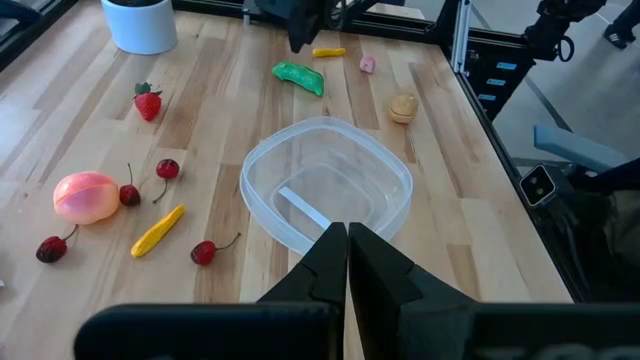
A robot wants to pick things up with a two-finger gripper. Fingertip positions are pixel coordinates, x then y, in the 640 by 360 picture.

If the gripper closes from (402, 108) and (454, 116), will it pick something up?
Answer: No

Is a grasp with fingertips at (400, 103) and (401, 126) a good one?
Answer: Yes

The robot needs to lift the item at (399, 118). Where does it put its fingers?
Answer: [[380, 114], [422, 115]]

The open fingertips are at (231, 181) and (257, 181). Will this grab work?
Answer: Yes

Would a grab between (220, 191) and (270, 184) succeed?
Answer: Yes

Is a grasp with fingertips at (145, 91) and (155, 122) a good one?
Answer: Yes

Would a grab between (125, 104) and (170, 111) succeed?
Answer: Yes

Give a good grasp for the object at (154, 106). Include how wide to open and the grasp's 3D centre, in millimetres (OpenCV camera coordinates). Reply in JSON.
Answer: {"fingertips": [[129, 107], [170, 106]], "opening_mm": 51, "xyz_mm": [-236, -104, 440]}

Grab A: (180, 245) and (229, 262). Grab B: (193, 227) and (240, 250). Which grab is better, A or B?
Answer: A

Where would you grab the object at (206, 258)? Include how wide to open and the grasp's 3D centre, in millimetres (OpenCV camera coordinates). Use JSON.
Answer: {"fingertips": [[180, 262], [226, 247]], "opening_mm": 45, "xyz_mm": [-119, 72, 325]}

